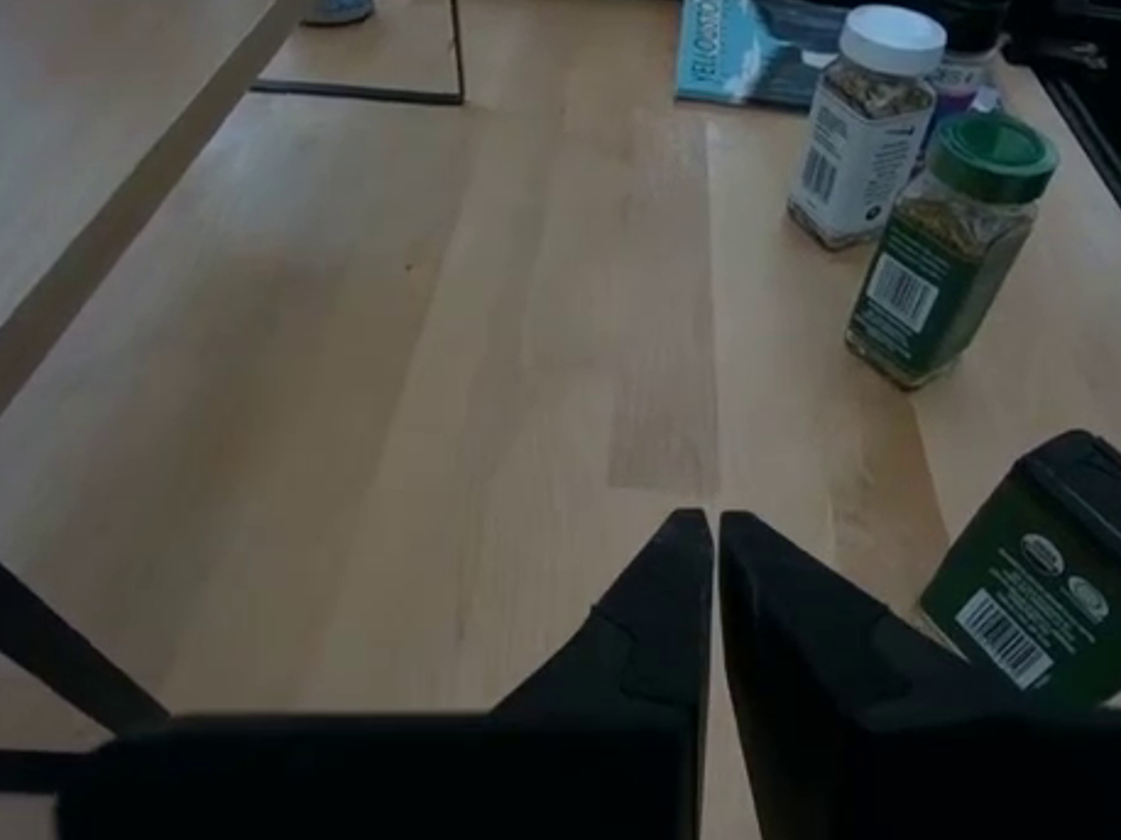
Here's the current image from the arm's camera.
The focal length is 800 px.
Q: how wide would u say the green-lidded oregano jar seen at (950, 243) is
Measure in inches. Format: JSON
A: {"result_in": 2.1}
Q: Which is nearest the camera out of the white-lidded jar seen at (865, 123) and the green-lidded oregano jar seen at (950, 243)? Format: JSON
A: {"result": "green-lidded oregano jar"}
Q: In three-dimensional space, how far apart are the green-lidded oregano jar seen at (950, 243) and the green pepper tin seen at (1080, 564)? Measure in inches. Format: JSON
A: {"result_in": 5.3}
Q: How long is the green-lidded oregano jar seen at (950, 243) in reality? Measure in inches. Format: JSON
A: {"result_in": 4.4}
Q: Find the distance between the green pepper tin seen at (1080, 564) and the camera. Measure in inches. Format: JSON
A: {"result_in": 8.3}
